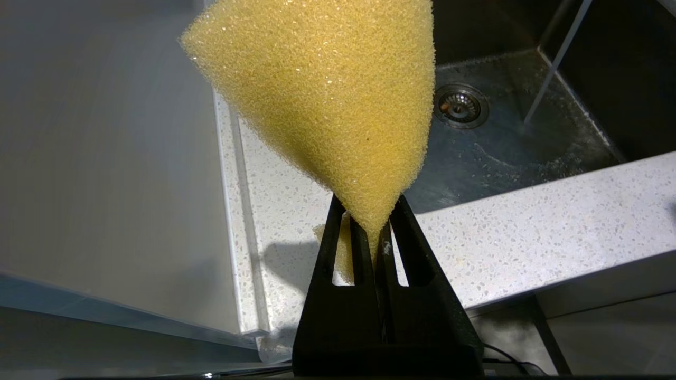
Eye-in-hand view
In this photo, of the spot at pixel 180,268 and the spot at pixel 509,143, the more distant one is the spot at pixel 509,143.
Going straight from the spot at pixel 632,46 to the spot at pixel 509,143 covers 24.5 centimetres.
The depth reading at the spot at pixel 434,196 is 60.7 centimetres.
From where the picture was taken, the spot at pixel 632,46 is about 57.8 centimetres away.
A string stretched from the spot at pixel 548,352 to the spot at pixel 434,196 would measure 83.7 centimetres.
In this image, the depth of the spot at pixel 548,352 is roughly 106.5 centimetres.
